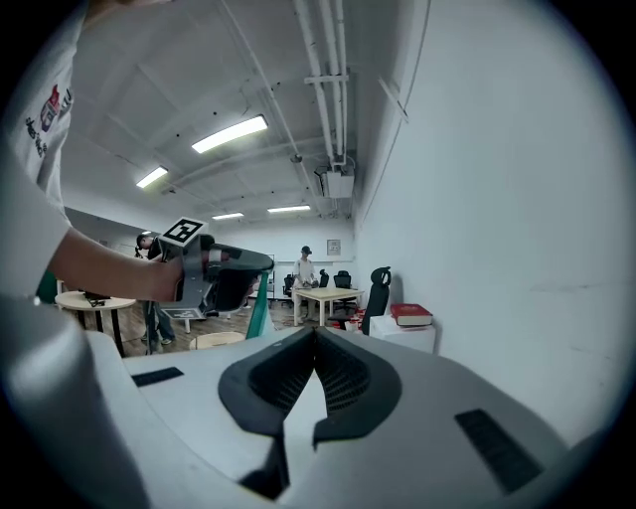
**Question:** I want to know how far the spot at x=184, y=256 is from the spot at x=384, y=297. (Unit: mm) No need to be exact. Number only.
**Answer:** 1120

**Question:** I want to know how far the spot at x=312, y=133 is from the spot at x=361, y=197. (Unit: mm) No need to be exact. Number only.
**Answer:** 1633

**Question:** I want to know how far the spot at x=442, y=169 is from the spot at x=403, y=194. (Unit: mm) No need to be exact. Number only.
**Answer:** 483

**Question:** Assess if the spot at x=312, y=133 is at a larger distance from the camera than the spot at x=361, y=197. Answer yes or no.
**Answer:** no

**Question:** Let me know whether the spot at x=403, y=194 is farther from the camera than 2000 millimeters. Answer yes or no.
**Answer:** no

**Question:** What is the depth value of the spot at x=442, y=169? (Unit: mm) No need to be exact. Number only.
**Answer:** 500

**Question:** Which one is less deep in the scene, the spot at x=384, y=297 or the spot at x=184, y=256?
**Answer:** spot at x=184, y=256

